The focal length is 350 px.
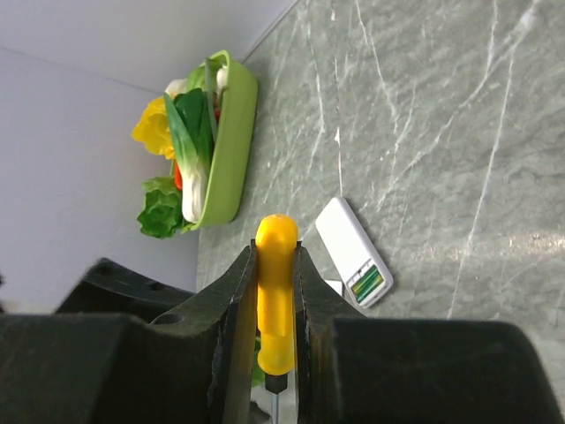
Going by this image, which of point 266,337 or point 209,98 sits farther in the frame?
point 209,98

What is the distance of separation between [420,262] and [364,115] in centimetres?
19.7

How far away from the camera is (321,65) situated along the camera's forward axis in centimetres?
52.4

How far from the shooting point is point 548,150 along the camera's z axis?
262mm

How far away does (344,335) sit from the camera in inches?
1.32

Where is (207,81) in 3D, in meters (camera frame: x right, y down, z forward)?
(-0.151, -0.238, 0.642)

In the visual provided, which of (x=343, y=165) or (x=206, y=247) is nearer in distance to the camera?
(x=343, y=165)

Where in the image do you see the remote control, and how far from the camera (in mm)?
(351, 248), 395 mm

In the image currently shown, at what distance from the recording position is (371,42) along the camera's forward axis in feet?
1.446

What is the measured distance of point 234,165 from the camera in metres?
0.649

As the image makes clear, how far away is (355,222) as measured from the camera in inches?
15.94

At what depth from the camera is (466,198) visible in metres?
0.311

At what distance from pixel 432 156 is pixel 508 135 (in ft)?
0.233

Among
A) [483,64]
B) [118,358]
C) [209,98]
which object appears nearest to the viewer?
[118,358]

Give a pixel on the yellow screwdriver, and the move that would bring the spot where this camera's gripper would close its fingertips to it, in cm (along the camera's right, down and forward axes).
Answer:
(275, 318), offset (0.0, 2.9, 0.4)

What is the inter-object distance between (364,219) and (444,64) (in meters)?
0.183

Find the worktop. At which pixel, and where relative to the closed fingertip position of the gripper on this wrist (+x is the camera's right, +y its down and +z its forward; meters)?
(441, 132), offset (0.156, -0.094, 0.190)

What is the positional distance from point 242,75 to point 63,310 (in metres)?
0.548

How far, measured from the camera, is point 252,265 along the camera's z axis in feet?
0.390

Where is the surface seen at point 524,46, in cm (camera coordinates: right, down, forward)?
(19.7, -13.7, 28.6)
